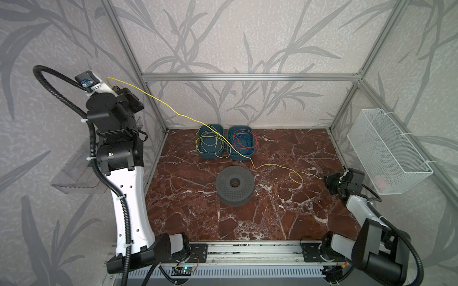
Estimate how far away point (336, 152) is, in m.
1.13
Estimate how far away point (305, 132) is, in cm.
121.8
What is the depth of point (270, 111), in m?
1.19
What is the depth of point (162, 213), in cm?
86.0
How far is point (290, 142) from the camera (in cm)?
115.8
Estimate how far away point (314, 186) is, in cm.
96.0
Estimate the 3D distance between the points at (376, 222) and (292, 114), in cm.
85.6
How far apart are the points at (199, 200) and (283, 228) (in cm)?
43.4
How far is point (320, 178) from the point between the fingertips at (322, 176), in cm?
2.2
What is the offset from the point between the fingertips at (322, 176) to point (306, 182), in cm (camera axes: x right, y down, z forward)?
-5.6, 4.9, 7.0
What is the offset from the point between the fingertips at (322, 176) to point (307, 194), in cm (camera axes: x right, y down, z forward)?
-7.0, 10.1, 3.0
